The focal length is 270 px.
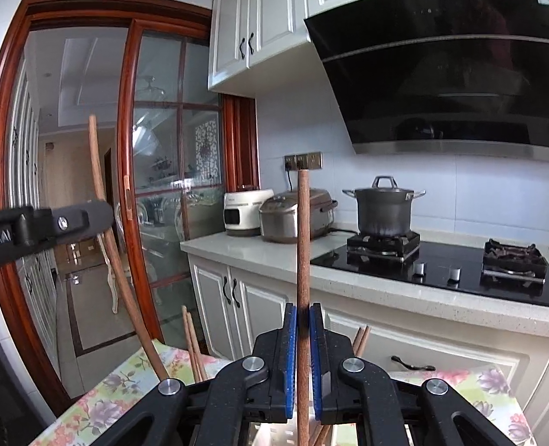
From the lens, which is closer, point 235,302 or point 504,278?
point 504,278

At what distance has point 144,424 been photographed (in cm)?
5.0

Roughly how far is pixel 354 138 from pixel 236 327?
0.983 meters

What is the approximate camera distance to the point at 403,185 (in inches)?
42.23

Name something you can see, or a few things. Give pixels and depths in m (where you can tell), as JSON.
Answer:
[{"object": "floral cloth", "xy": [79, 419]}, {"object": "pot", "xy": [382, 213], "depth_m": 0.804}, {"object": "kitchen counter", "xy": [452, 302], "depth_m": 0.471}]

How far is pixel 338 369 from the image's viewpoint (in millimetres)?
71

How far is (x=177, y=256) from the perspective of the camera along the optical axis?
1.510m

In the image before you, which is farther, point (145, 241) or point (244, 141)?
point (244, 141)

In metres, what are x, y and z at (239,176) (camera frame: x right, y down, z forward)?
(-0.227, -0.302, 1.719)

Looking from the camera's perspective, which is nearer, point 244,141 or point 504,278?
point 504,278

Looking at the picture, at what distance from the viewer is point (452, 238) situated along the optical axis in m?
0.925

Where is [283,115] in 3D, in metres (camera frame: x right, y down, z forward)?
(0.040, -0.640, 1.503)

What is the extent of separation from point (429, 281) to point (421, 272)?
0.131 feet

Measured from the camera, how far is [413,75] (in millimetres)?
739

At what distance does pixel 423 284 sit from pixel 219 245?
34.86 inches

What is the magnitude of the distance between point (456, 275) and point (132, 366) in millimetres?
809

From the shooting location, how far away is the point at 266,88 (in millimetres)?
1444

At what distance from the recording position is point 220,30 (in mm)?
1240
